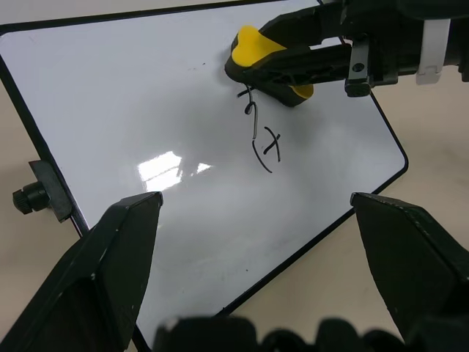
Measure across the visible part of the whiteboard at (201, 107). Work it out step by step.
Real size ~ 17.9 cm
Edges: (155, 16), (282, 263)
Apparent size = sqrt((282 - 155)**2 + (263 - 16)**2) = 278 px
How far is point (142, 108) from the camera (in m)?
0.168
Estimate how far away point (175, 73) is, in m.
0.182
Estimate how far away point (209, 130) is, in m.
0.183
